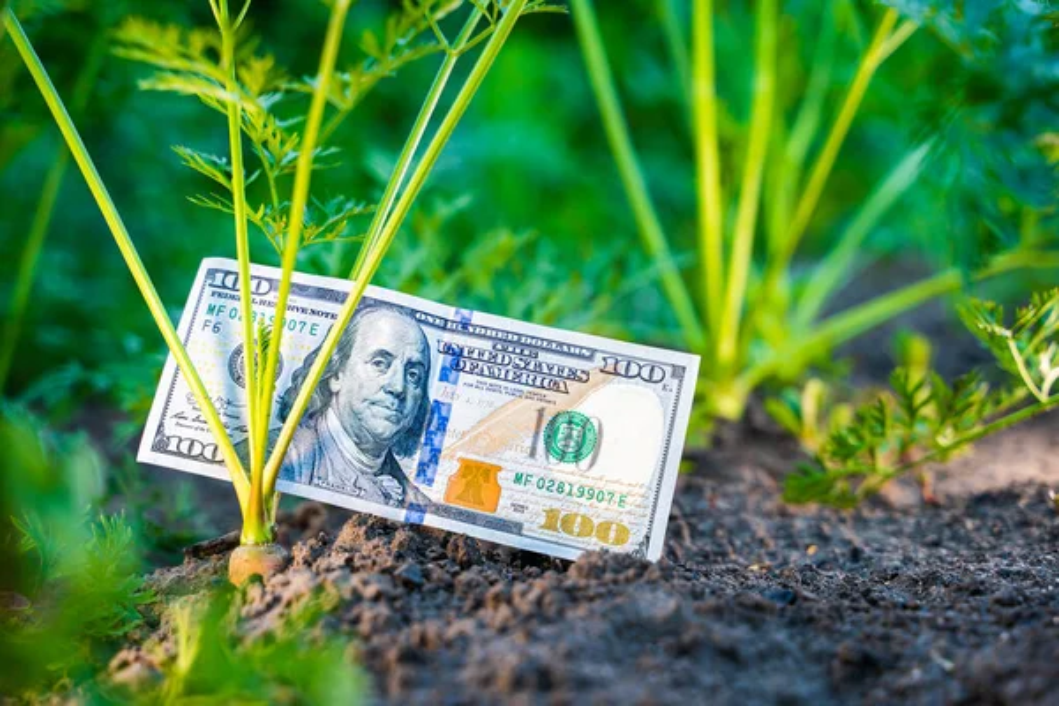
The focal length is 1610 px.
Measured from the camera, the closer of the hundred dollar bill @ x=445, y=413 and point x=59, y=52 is the hundred dollar bill @ x=445, y=413.
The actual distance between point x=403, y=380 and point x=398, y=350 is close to 0.01 m.
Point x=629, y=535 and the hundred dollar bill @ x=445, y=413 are 0.07 m apart.
